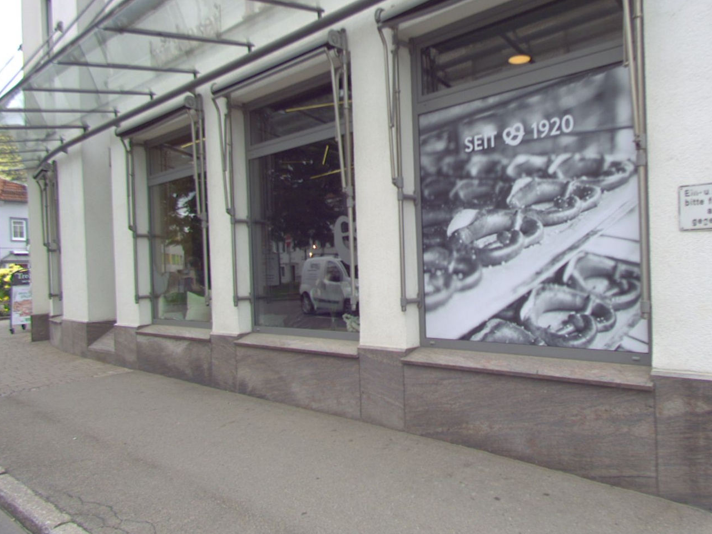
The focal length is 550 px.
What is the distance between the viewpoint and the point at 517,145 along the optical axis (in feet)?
12.1

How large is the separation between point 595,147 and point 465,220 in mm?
1072

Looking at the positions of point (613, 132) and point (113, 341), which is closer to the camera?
point (613, 132)

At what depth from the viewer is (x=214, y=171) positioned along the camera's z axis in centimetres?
616

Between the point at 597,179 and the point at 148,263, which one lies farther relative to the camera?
the point at 148,263

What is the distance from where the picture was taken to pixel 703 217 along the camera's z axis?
9.02 feet

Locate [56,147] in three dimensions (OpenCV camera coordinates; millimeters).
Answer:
(-4623, -1814, 9227)

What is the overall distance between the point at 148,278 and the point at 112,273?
758 mm

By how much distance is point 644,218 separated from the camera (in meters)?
2.89

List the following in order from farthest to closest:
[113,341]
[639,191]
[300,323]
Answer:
[113,341] → [300,323] → [639,191]

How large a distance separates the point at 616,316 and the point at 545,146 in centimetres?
116

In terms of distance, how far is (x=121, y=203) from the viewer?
7921 mm

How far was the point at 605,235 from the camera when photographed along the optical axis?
331 cm

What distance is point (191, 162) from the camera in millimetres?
6804

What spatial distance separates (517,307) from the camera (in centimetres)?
375

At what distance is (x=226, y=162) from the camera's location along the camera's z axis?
5966 millimetres

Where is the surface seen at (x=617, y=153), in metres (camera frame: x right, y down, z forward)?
(1.59, -0.67, 3.22)

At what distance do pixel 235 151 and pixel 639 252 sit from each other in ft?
14.1

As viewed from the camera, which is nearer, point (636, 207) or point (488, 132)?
point (636, 207)

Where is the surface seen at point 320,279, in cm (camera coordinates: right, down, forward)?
(-39, 14, 628)

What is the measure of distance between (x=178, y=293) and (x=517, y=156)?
498 cm

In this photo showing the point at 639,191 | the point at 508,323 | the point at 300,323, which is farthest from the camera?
the point at 300,323

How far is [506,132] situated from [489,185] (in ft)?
1.22
